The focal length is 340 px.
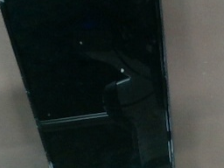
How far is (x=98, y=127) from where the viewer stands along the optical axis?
7.01 inches

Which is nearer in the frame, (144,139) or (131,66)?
(131,66)

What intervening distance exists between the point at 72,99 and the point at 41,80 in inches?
0.70

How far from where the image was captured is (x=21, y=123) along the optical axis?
0.192 metres

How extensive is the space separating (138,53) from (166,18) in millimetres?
24

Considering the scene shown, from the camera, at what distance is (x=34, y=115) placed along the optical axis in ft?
0.569

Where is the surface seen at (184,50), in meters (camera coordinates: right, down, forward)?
(0.037, -0.017, 0.174)

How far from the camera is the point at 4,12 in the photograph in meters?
0.146

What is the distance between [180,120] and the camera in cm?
19.6

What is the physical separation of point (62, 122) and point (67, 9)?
0.197ft

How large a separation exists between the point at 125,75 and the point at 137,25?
2.6cm

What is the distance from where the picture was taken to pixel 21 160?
0.206 meters

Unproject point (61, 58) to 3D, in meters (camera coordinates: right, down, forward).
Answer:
(-0.023, -0.012, 0.158)

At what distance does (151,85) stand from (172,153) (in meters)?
0.047

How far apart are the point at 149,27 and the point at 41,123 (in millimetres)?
74

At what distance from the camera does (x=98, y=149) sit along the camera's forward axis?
7.31 inches

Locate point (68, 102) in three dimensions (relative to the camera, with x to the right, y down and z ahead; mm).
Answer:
(-21, 9, 170)

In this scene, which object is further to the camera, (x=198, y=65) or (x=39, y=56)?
(x=198, y=65)

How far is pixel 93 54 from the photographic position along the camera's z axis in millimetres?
158

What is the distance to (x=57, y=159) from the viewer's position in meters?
0.189
